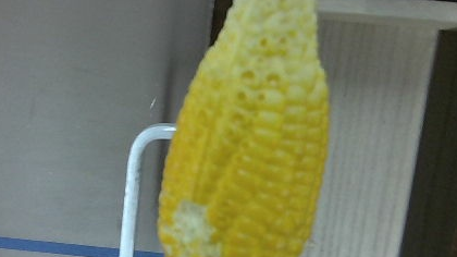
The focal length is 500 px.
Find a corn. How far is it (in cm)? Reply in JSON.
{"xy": [248, 147], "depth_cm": 12.4}
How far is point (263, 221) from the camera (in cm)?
12.6
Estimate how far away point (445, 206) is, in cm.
31.9
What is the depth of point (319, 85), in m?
0.124
